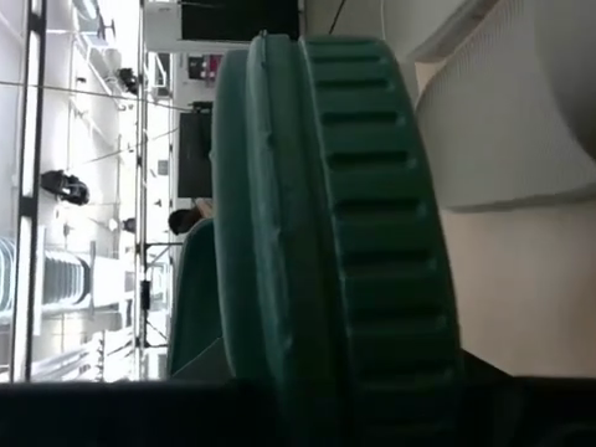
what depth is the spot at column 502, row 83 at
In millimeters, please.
Approximately 164 millimeters.
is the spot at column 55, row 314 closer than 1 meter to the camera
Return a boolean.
false
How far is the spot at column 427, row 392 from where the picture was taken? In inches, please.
The spot at column 427, row 392 sits about 2.1 inches away.
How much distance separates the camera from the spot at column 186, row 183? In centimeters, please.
That's 306.0 centimeters.
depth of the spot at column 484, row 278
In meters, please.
Around 0.227 meters.
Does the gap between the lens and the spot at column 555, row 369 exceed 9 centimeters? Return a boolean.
true
